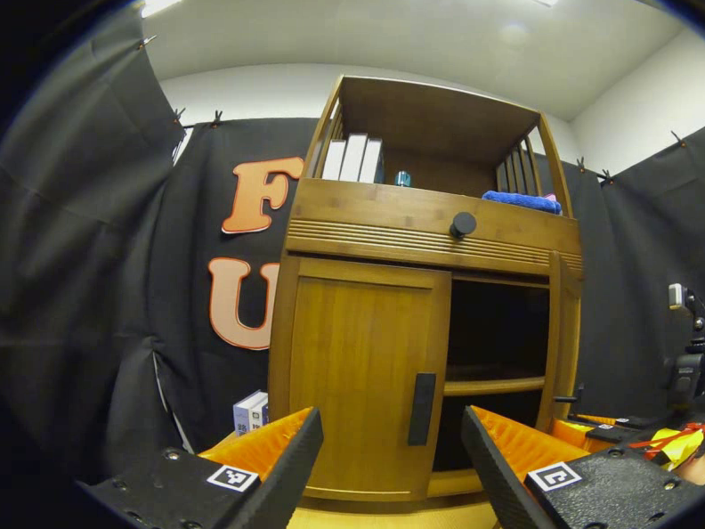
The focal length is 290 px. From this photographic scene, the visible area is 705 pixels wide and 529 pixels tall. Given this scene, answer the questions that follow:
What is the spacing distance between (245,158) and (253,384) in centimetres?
86.5

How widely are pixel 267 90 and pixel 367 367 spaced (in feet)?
6.33

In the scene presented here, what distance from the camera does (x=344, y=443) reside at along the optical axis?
0.38m

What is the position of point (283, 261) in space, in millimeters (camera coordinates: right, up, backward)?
(-110, 6, -445)

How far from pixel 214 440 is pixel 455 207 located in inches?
45.72

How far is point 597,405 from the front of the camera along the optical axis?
62.8cm

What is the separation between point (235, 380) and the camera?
790 mm

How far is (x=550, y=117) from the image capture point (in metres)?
1.52

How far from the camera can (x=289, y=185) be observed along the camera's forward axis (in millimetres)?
873

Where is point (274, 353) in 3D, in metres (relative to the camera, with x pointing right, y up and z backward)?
(-0.123, -0.152, -0.408)

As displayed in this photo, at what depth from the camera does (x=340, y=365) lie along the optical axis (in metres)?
0.41

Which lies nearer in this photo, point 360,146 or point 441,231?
point 441,231

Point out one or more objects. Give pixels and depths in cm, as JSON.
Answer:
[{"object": "dark vertical handle", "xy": [421, 409], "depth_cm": 36.2}, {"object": "shelf", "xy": [494, 386], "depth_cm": 41.5}, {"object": "wooden shoe cabinet", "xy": [432, 215], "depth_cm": 45.9}, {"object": "blue cloth", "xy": [521, 201], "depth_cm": 48.3}]

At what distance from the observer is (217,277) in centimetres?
82.9

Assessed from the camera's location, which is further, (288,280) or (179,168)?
(179,168)

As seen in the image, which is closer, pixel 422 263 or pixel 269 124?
pixel 422 263

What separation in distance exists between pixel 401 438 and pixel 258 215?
30.76 inches

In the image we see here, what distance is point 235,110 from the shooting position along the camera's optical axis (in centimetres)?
144.5
